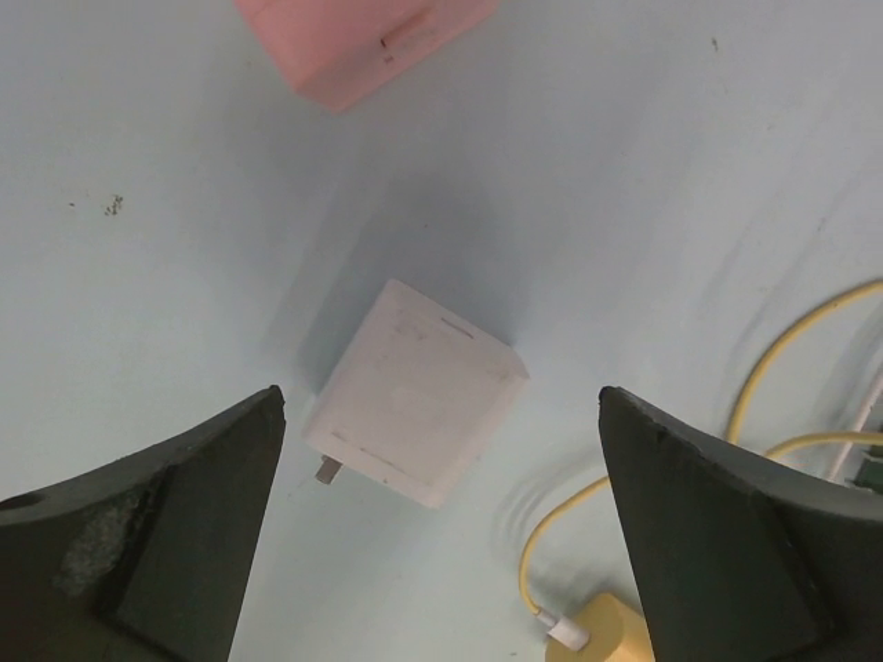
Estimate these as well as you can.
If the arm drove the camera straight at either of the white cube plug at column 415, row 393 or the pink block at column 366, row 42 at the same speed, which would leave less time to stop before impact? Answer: The pink block.
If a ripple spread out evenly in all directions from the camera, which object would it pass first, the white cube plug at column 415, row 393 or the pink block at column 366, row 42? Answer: The pink block.
